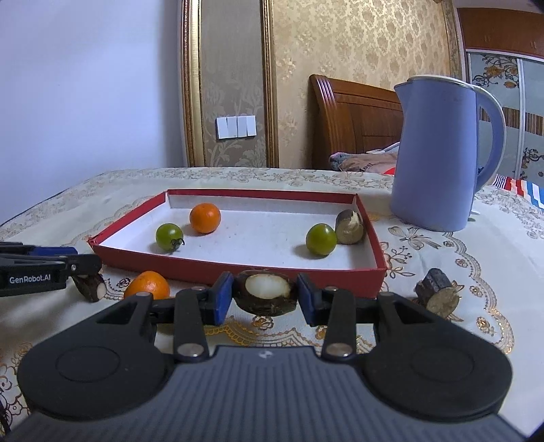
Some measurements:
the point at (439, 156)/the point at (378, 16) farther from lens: point at (378, 16)
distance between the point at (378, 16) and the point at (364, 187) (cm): 156
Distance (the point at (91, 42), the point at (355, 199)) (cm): 110
